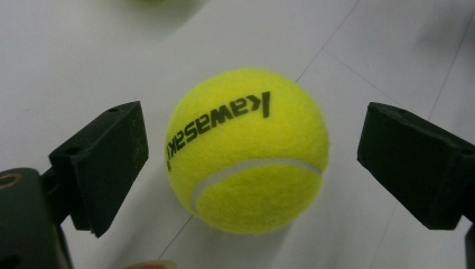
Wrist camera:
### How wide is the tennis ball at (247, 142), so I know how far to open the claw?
Something like 5.9cm.

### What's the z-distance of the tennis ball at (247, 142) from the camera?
7.3cm or so.

